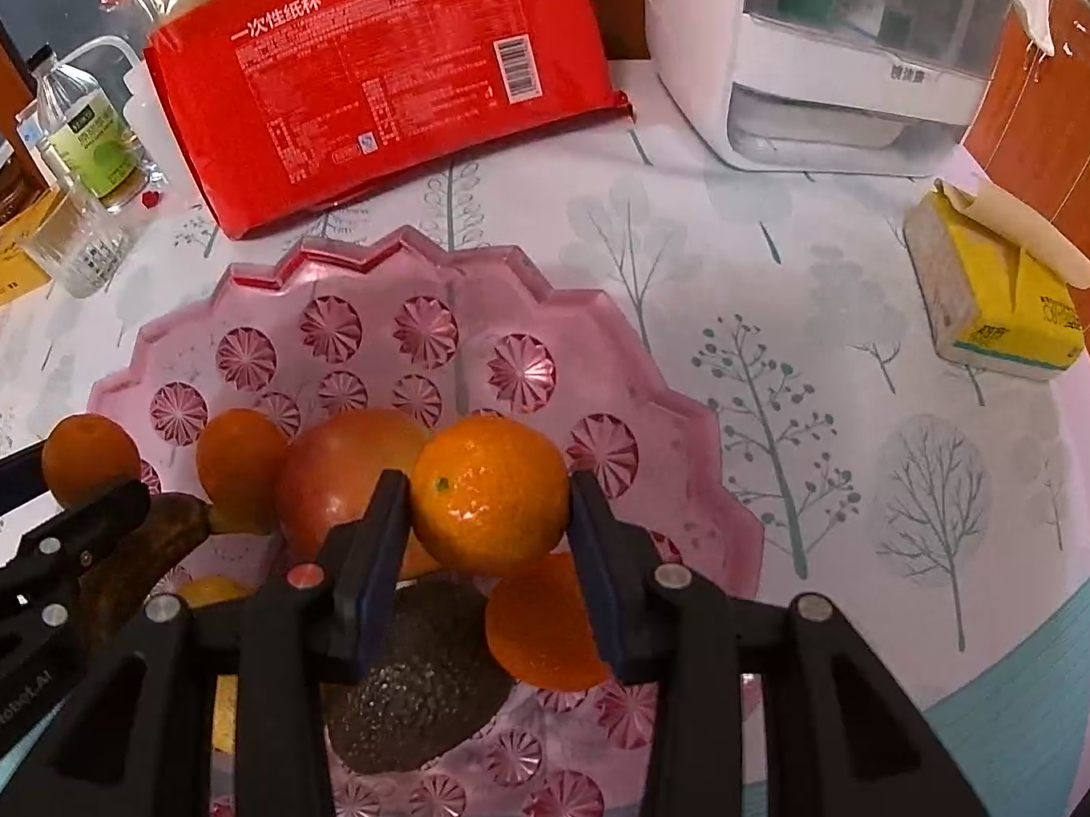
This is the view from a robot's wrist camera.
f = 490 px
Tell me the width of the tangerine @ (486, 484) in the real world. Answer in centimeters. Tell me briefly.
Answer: In reality, the tangerine @ (486, 484) is 3.5cm wide.
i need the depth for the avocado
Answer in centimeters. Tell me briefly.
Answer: Looking through the camera, the avocado is about 11.6cm away.
